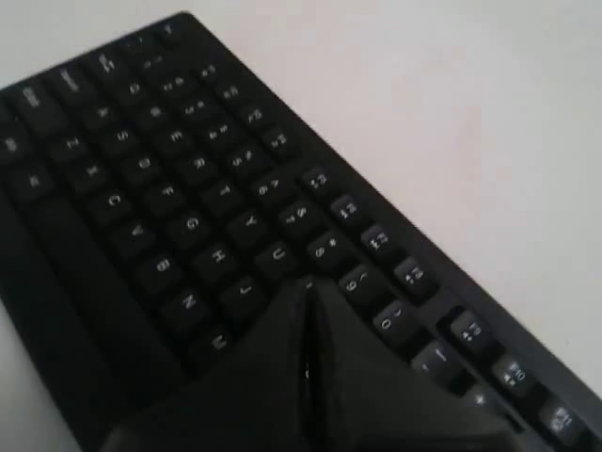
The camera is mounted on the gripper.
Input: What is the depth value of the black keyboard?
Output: 0.195 meters
